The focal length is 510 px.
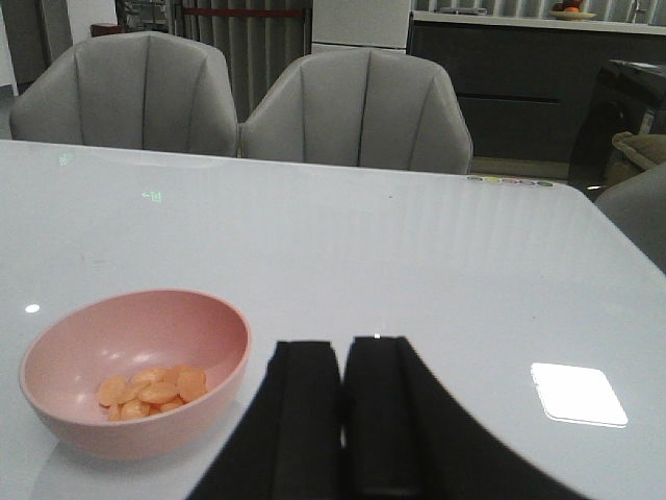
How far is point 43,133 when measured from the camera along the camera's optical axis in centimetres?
110.6

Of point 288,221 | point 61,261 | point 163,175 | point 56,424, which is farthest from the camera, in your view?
point 163,175

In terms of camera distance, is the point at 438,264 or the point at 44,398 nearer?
the point at 44,398

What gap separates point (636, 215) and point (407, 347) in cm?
72.8

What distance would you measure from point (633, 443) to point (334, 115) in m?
0.913

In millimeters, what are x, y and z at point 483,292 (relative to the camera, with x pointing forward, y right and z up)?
(519, 155, -55)

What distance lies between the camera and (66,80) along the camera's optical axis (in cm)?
112.7

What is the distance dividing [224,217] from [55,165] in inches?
13.39

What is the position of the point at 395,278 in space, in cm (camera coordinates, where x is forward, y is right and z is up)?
(53.4, 6.9, -4.2)

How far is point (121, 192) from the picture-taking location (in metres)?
0.719

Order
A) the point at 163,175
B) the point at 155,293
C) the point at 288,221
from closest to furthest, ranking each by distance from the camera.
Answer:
the point at 155,293, the point at 288,221, the point at 163,175

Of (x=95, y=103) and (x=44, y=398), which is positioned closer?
(x=44, y=398)

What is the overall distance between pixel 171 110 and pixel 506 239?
828mm

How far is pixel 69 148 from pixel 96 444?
0.744 m

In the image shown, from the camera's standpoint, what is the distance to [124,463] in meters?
0.312

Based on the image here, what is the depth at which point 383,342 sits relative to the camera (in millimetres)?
119

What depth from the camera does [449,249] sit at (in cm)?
60.4

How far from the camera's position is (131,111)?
1.183 meters

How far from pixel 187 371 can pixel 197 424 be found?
0.078 metres

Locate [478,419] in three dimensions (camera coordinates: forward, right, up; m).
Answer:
(0.360, 0.103, -0.126)

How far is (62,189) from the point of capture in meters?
0.717

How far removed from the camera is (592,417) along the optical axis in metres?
0.368

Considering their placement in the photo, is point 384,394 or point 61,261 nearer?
point 384,394
